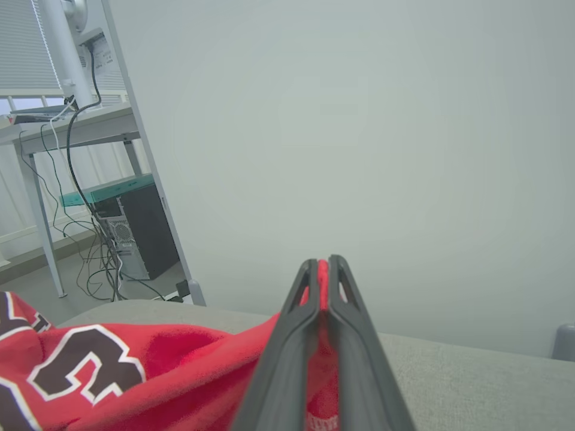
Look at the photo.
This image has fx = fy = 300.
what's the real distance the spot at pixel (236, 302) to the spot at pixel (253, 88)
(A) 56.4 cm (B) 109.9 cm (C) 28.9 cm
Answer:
A
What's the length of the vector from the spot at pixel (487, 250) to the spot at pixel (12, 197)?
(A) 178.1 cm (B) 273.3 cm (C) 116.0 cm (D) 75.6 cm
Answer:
B
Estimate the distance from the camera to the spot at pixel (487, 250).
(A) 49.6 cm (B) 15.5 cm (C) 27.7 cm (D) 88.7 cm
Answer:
A
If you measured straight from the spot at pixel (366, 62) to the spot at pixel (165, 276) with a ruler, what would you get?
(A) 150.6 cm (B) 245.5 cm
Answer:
A
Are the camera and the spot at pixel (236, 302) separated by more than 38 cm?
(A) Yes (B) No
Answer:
A
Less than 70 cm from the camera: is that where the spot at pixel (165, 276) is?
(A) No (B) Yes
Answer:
A
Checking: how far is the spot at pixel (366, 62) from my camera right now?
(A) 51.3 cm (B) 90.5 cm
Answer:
A
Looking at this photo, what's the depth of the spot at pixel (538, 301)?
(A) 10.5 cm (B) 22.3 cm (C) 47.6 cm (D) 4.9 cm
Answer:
C
